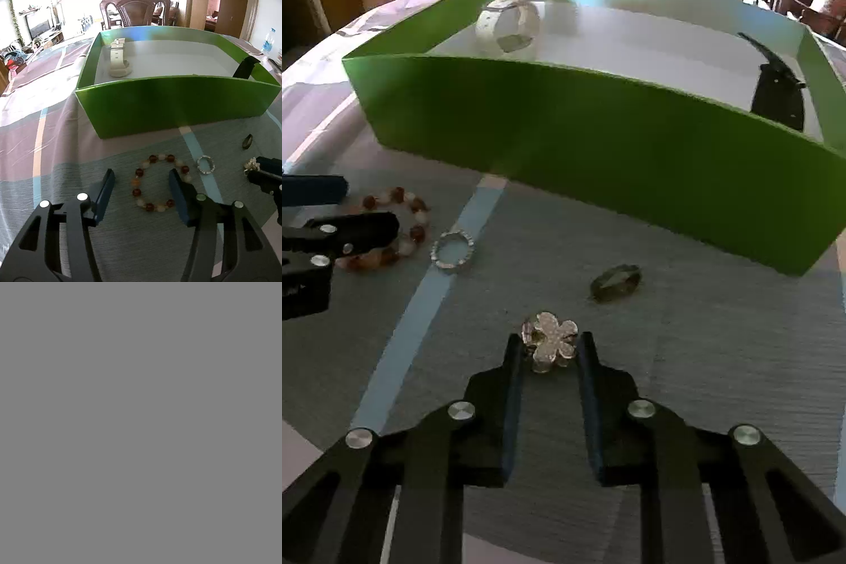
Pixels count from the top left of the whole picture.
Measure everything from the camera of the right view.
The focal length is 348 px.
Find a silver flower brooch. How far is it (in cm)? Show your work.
Location: (548, 334)
Edge pixels: (541, 311), (562, 367)
Apparent span = √((562 - 541)² + (367 - 311)²) = 60 px
Real span ≈ 2.3 cm
Depth = focal length · real span / apparent span = 348 · 2.3 / 60 = 13.3 cm
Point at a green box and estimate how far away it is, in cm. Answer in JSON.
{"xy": [614, 143], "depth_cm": 13.4}
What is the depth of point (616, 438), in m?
0.07
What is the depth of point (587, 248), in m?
0.16
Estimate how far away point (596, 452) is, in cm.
7.0
